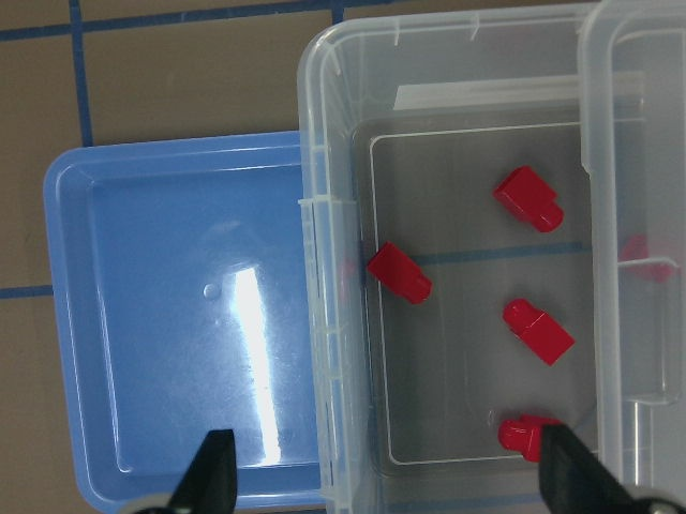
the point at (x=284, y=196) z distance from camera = 46 centimeters
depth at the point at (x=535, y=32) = 29 centimeters
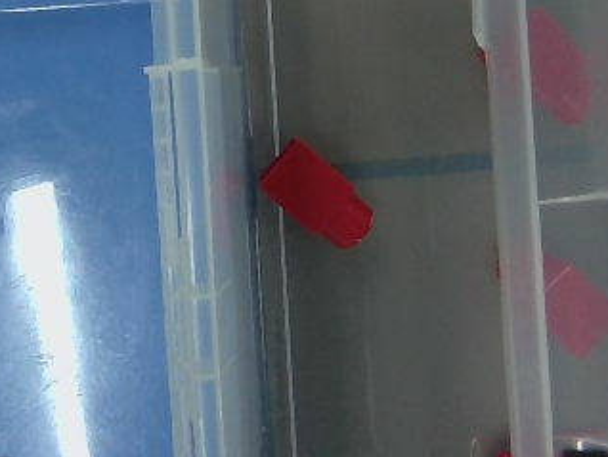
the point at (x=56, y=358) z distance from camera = 47 centimeters
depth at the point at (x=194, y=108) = 29 centimeters
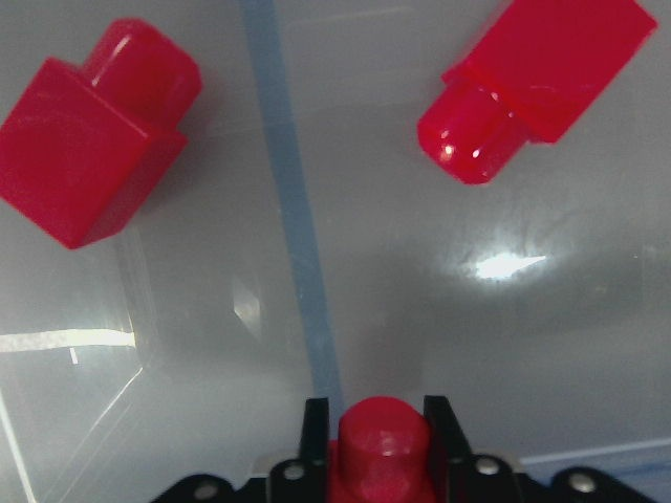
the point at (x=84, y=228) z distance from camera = 12 centimeters
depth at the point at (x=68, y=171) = 12 centimeters
